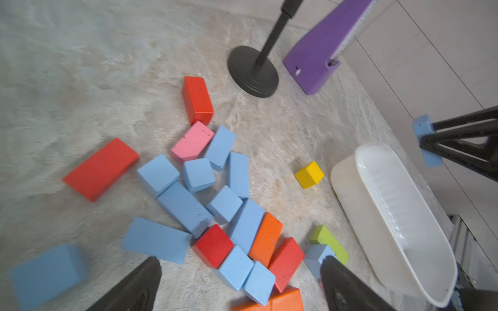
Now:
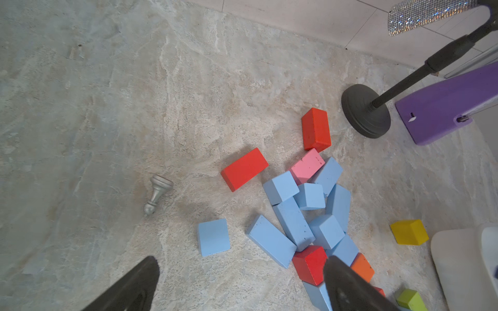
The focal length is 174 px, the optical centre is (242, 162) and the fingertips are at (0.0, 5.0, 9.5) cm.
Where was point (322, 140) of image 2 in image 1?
[202, 109]
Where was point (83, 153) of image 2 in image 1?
out of view
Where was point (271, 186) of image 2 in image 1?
[141, 178]
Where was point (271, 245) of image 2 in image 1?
[158, 247]
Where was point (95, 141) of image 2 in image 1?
out of view
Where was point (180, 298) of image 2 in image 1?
out of view
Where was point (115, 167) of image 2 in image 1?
out of view
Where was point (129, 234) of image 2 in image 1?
out of view
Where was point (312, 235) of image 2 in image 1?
[209, 215]
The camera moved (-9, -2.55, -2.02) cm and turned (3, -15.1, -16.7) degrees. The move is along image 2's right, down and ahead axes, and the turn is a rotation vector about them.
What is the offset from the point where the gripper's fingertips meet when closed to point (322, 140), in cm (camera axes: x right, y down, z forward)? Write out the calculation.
Match in image 1: (202, 109)
Lens distortion: small
Without the rotation = (202, 109) rotated by (-3, 15.1, 16.7) degrees = (263, 117)
Disparity in x = 263 - 322 = -59 px
Pixels from centre = 263 - 242 = 21 px
Depth = (focal length * move right - pixels from centre * move ahead) / disparity = (174 * (-9) - 21 * (-2.02)) / (-59) = (-1566 - (-42.42)) / (-59) = -1523.58 / (-59) = 25.8 cm
Right of the camera: about 11.9 cm
Down from the camera: about -3.1 cm
From the fingertips = (right, down, depth) - fingertips = (11.9, -3.1, 25.8) - (0.0, 5.0, 9.5) = (11.9, -8.1, 16.3) cm
Is that point where the fingertips would close? no
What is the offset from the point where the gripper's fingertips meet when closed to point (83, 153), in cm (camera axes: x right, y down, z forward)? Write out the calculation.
Match in image 1: out of view, so can't triangulate
Depth by eye: about 18.4 cm
Right of the camera = (x - centre x) * depth / focal length = (83 - 242) * 18.4 / 174 = -16.8 cm
Down from the camera = (y - centre y) * depth / focal length = (153 - 162) * 18.4 / 174 = -1.0 cm
From the fingertips = (right, down, depth) - fingertips = (-16.8, -1.0, 18.4) - (0.0, 5.0, 9.5) = (-16.8, -6.0, 8.9) cm
Is that point where the fingertips would close? no
